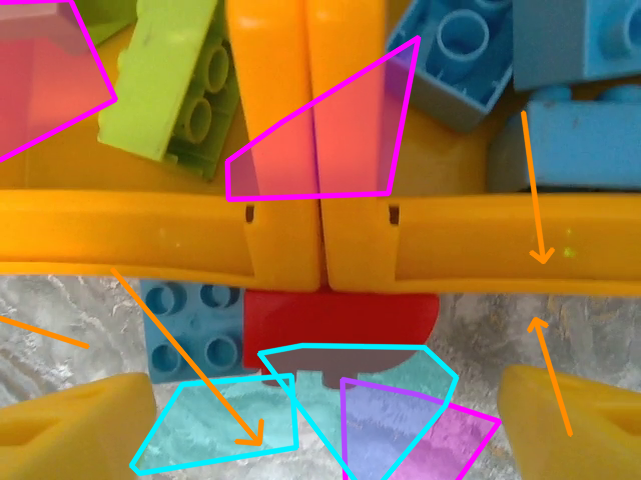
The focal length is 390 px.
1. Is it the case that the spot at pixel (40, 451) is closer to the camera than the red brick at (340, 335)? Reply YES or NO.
YES
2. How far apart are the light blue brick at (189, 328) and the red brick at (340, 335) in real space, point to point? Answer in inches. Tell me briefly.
That's roughly 1.7 inches.
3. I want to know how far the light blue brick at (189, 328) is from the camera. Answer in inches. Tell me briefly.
It's roughly 4.3 inches from the lens.
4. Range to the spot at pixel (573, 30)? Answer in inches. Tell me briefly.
3.3 inches from the camera.
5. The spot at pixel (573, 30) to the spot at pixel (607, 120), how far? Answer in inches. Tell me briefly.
Close to 0.8 inches.
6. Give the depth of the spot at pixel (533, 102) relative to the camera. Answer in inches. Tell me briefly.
Roughly 3.5 inches.
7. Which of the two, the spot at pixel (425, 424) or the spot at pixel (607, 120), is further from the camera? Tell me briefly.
The spot at pixel (425, 424) is further away.
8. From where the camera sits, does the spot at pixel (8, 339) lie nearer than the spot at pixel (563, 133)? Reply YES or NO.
NO
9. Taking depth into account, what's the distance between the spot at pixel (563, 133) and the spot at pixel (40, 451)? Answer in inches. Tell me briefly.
They're about 4.6 inches apart.
